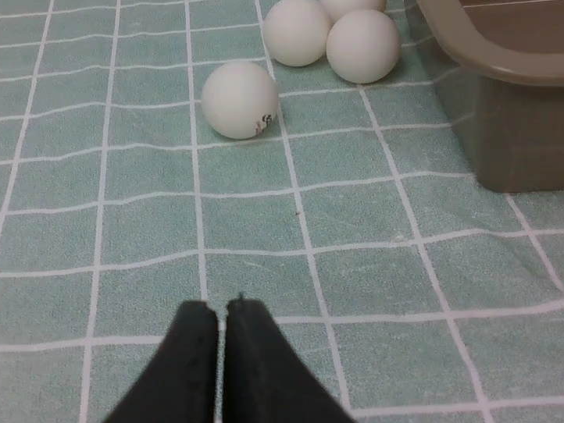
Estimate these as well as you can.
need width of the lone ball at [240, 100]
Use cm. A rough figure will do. 4
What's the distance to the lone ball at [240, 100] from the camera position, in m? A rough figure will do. 0.35
